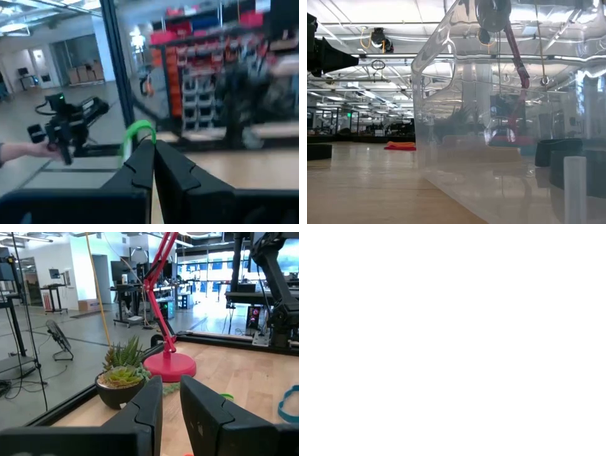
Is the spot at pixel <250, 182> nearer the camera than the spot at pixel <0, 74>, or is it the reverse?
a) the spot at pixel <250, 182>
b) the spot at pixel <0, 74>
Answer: a
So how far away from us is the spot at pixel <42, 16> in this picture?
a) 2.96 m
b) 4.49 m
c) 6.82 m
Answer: b
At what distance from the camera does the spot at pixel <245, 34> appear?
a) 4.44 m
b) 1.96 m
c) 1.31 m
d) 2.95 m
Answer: b
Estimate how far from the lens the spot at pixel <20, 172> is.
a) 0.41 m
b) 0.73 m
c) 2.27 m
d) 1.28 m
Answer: c
